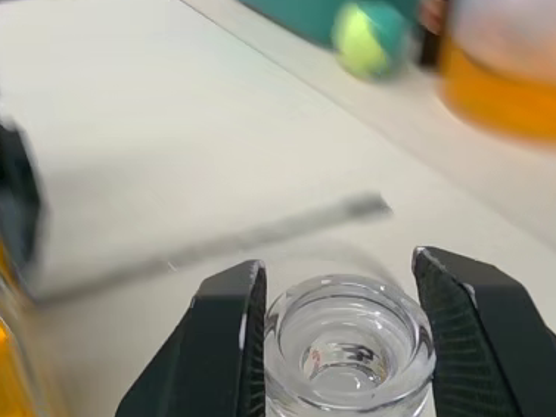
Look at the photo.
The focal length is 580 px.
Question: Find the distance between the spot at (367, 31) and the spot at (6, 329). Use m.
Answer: 0.446 m

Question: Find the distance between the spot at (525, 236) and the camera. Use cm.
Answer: 37.3 cm

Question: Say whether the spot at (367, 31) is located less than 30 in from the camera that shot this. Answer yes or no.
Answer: Yes

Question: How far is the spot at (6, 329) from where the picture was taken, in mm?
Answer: 162 mm

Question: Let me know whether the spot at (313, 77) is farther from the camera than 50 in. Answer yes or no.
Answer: No

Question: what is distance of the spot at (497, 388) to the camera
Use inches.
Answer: 2.5 in

